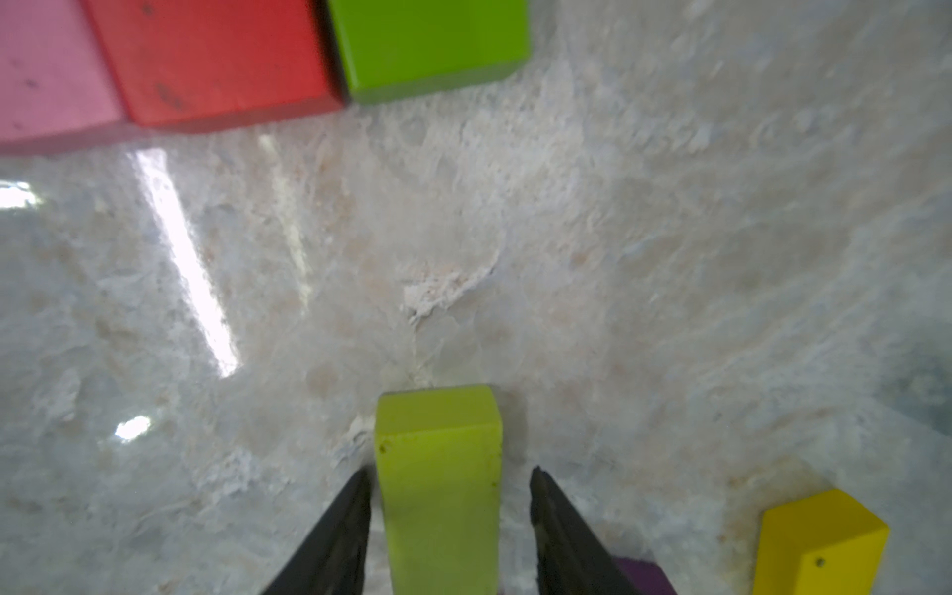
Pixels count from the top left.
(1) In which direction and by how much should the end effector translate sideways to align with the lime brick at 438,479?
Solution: 5mm to the left.
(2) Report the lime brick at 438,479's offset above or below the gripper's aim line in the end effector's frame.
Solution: 15mm up.
